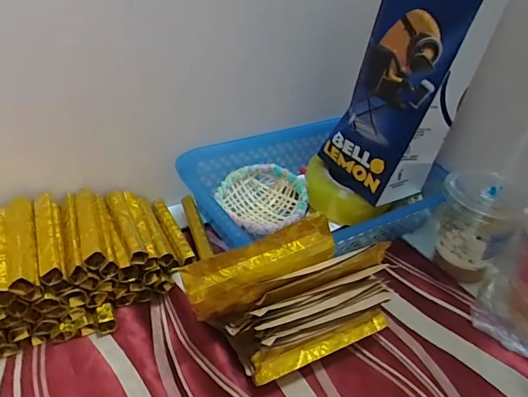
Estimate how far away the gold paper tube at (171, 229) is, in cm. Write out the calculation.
Opposite edges: (156, 200), (189, 263)
True size ≈ 9.3 cm
Apparent size = √((189 - 156)² + (263 - 200)²) = 71 px
Focal length ≈ 420 px
Depth = focal length · true size / apparent size = 420 · 9.3 / 71 = 55.0 cm
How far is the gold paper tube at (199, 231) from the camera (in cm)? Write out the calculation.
Opposite edges: (186, 195), (207, 258)
True size ≈ 8.7 cm
Apparent size = √((207 - 186)² + (258 - 195)²) = 66 px
Depth = focal length · true size / apparent size = 420 · 8.7 / 66 = 55.4 cm
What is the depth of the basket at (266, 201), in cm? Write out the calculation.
Opposite edges: (214, 198), (307, 198)
True size ≈ 13.0 cm
Apparent size = 307 - 214 = 93 px
Depth = focal length · true size / apparent size = 420 · 13.0 / 93 = 58.7 cm
